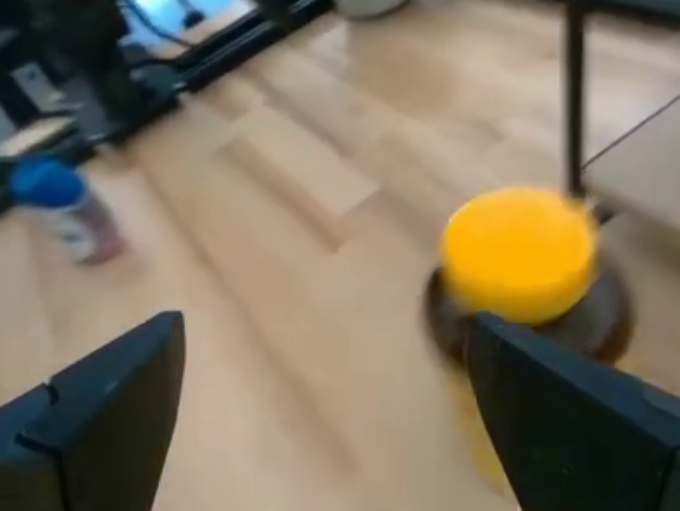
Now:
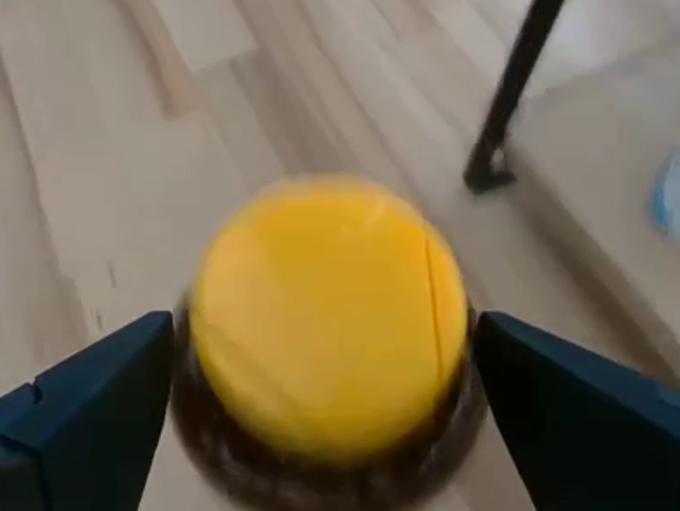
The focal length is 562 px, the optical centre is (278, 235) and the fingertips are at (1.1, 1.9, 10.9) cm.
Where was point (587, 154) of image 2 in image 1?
[650, 175]
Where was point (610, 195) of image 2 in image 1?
[679, 197]
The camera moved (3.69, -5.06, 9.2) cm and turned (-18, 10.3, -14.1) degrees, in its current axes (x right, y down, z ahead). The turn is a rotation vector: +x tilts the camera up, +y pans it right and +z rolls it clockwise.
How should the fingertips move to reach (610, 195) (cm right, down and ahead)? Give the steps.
Match in image 1: (679, 197)
Lens distortion: small
Without the rotation = (679, 197) rotated by (18, -10.3, 14.1) degrees = (574, 110)
Disparity in y = 110 - 195 = -85 px
Pixels from centre = 110 - 235 = -125 px
Depth = (focal length × move down - pixels from centre × move ahead) / disparity = (562 × (-5.06) - (-125) × 9.2) / (-85) = (-2843.72 - (-1150)) / (-85) = -1693.72 / (-85) = 19.9 cm
Right of the camera = (x - centre x) × depth / focal length = (610 - 278) × 19.9 / 562 = 11.8 cm
Down from the camera = (y - centre y) × depth / focal length = (195 - 235) × 19.9 / 562 = -1.4 cm
From the fingertips = (right, down, depth) - fingertips = (11.8, -1.4, 19.9) - (1.1, 1.9, 10.9) = (10.7, -3.3, 9.0) cm
Would closing now pinch that exact spot? no
